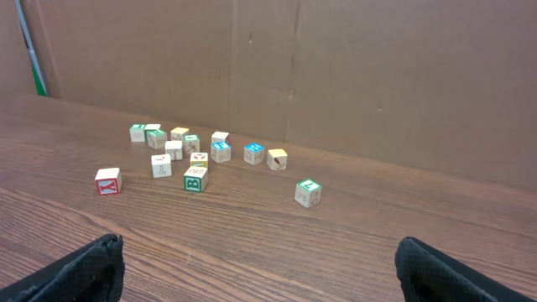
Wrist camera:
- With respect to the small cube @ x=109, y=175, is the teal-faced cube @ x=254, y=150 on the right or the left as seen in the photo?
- right
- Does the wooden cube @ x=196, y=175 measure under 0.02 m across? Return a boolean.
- false
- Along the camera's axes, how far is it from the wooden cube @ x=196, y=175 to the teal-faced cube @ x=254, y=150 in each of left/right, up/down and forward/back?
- right: 0.088 m, up: 0.040 m, forward: 0.096 m
